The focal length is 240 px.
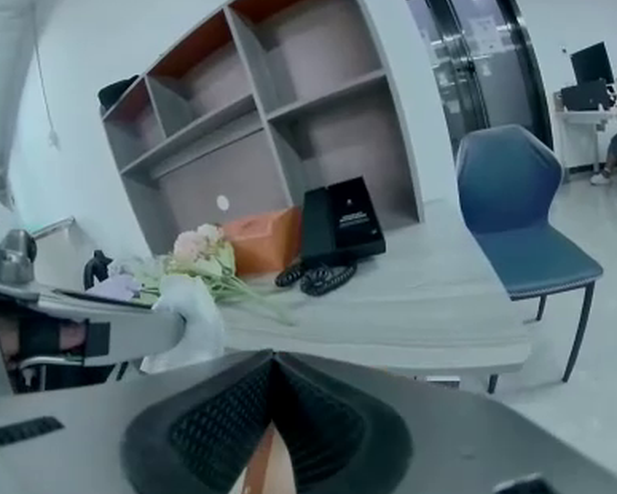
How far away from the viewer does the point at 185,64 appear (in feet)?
1.686

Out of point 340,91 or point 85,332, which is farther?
point 340,91

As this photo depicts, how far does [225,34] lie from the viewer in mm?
448

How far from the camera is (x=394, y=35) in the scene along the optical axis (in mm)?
400

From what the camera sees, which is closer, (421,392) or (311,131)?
(421,392)

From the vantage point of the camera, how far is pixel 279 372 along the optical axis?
0.326 feet

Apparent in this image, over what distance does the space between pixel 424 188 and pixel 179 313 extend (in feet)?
1.831

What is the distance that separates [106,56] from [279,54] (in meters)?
0.827

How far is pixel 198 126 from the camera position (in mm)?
522

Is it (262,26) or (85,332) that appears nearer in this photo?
(85,332)

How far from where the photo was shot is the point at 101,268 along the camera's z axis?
0.910m

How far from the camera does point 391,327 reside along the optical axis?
0.227 meters

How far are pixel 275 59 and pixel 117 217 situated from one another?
3.539ft

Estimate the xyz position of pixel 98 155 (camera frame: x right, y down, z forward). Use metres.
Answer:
(-1.020, -0.441, 0.849)

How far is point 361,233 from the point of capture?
0.344 metres

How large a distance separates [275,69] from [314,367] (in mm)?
643

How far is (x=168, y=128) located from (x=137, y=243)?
722mm

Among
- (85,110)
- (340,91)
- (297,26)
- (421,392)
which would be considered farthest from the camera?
(85,110)

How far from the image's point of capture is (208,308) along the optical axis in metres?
0.155

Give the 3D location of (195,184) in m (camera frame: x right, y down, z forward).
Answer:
(-0.381, -0.213, 0.731)

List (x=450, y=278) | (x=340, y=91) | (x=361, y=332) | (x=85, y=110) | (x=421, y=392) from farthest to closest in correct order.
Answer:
(x=85, y=110) > (x=340, y=91) > (x=450, y=278) > (x=361, y=332) > (x=421, y=392)

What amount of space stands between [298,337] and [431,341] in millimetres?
129

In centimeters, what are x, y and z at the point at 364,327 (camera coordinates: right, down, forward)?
(5.7, 8.2, 23.8)
